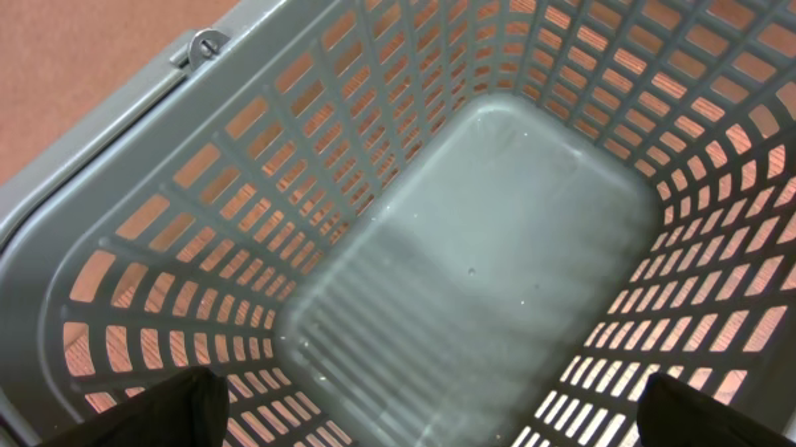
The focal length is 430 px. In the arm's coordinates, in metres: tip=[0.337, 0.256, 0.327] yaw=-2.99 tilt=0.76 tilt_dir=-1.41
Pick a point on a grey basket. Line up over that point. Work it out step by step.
Grey basket: pixel (588, 234)
Going straight down, the gripper lands at: (427, 380)
Gap right in the picture ≈ 0.137 m
Gap up in the picture ≈ 0.120 m
Picture right, in the arm's axes = (cos(yaw), sin(yaw)) = (cos(-2.99), sin(-2.99)) = (-0.989, -0.151)
Picture up, in the arm's axes = (-sin(yaw), cos(yaw)) = (0.151, -0.989)
Move = gap right · picture right + gap up · picture up = 0.137 · (-0.989, -0.151) + 0.120 · (0.151, -0.989) = (-0.117, -0.139) m
Goal = tip + move = (0.337, 0.256) + (-0.117, -0.139) = (0.220, 0.117) m
Distance to move = √((-0.117)² + (-0.139)²) = 0.182 m
Lined up before moving (within 0.02 m)? 0.182 ≥ 0.02, so no
